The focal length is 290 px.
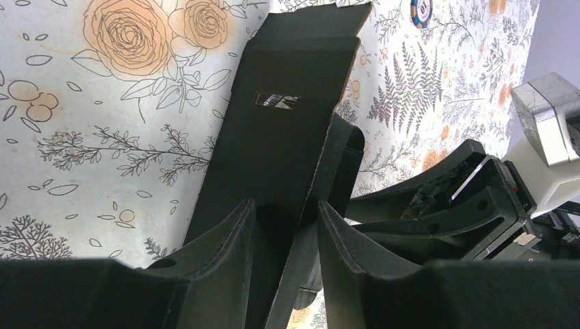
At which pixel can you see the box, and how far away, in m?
(287, 130), 0.150 m

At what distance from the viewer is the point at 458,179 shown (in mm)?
217

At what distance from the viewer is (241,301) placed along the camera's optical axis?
103 millimetres

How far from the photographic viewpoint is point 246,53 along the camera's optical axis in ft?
0.588

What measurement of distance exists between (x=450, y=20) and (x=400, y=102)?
0.438 feet

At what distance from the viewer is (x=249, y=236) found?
119mm

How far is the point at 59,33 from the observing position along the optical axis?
12.5cm

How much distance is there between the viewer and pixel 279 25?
0.176 metres

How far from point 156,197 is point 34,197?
0.053 m

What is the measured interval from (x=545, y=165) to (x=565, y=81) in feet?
0.155

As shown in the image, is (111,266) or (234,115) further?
(234,115)

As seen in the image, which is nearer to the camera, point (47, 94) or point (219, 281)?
point (219, 281)

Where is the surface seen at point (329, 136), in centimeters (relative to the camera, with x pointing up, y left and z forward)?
(1.5, -1.8, 13.9)

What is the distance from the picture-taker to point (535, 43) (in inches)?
23.74

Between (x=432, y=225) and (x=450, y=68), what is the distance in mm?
267

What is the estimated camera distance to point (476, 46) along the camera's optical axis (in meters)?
0.410

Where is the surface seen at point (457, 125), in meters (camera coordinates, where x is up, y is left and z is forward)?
(0.062, -0.242, 0.424)

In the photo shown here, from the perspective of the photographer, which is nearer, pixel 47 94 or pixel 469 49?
pixel 47 94
